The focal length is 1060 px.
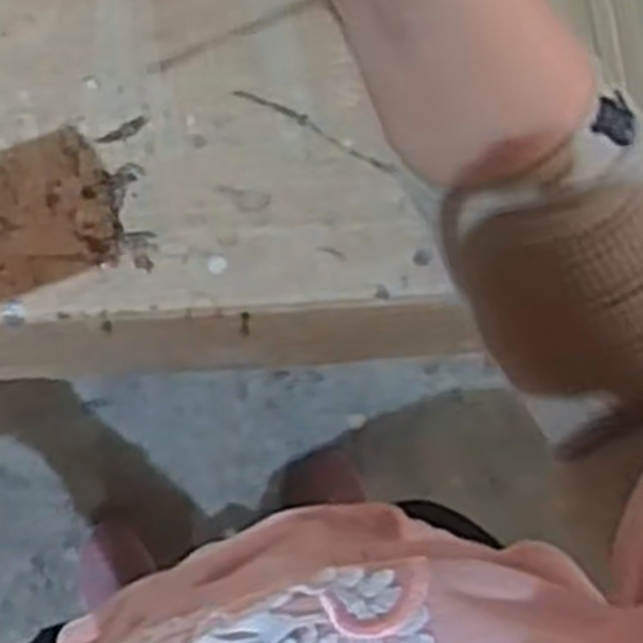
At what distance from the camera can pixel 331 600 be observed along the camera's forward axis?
11.25 inches

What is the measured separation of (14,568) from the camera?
135.7cm

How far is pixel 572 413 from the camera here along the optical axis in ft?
1.210

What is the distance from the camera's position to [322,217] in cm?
58.5

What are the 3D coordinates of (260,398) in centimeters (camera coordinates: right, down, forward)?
(-8.1, 9.4, 139.2)

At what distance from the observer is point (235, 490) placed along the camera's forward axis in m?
1.397

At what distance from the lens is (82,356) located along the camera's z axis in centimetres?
59.6

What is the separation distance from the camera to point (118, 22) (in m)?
0.583

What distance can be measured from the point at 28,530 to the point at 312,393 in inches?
15.61

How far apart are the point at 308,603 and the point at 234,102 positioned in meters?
0.360

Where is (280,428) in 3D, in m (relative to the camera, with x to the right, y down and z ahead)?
(-0.055, 0.134, 1.405)

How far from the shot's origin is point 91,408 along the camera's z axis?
1.371 m

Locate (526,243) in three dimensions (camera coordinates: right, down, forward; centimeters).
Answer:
(6.1, -2.4, 32.3)

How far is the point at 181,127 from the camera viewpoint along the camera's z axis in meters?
0.578
